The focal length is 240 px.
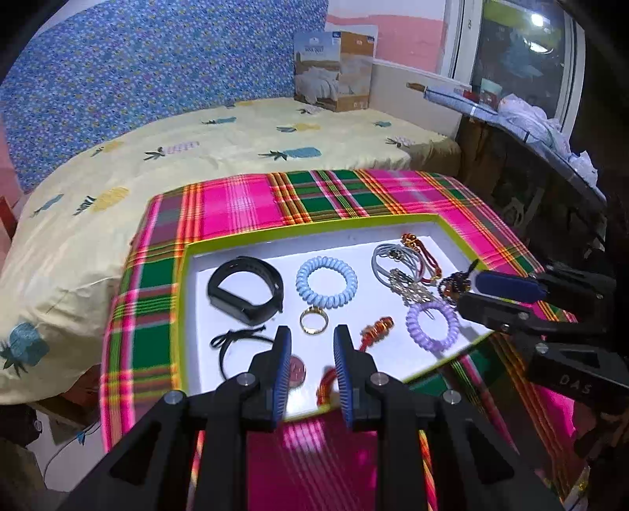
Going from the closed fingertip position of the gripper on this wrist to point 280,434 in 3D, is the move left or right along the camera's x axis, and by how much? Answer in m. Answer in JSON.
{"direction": "left", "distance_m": 0.019}

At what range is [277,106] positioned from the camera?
1130 mm

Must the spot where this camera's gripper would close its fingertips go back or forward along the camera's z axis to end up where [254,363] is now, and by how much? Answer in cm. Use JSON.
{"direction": "back", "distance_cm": 3.6}

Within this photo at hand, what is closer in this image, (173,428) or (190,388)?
(173,428)

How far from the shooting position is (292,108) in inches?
43.90

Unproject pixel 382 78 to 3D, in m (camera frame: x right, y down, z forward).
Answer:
(0.431, -1.158, 1.078)

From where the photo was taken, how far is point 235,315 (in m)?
0.177

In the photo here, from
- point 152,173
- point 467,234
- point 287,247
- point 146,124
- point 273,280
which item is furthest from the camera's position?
point 146,124

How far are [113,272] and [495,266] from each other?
0.577 metres

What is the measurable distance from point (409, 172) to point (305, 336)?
0.389 m

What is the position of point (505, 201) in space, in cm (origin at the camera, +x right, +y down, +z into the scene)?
(108.8, -38.4, 99.0)

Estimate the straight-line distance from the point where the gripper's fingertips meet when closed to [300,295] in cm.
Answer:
7.2

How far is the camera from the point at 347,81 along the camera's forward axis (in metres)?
1.036

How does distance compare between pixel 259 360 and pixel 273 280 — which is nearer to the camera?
pixel 259 360

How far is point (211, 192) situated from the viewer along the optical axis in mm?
306

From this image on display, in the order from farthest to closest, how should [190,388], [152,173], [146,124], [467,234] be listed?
[146,124] → [152,173] → [467,234] → [190,388]

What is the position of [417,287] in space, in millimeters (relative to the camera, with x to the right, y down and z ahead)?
(100, 17, 212)

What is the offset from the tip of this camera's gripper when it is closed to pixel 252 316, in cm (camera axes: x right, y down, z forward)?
(-4.2, -0.1, 4.1)

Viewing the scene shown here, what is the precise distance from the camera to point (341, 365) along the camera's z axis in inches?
3.66

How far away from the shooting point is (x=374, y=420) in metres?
0.065

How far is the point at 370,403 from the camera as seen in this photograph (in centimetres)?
7.1

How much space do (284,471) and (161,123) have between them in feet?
4.320

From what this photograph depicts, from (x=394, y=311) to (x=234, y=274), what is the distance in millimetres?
145

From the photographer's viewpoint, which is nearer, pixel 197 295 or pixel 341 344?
pixel 341 344

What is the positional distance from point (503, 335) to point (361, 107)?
1503 millimetres

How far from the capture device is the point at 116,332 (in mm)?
155

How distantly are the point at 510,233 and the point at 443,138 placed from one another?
919mm
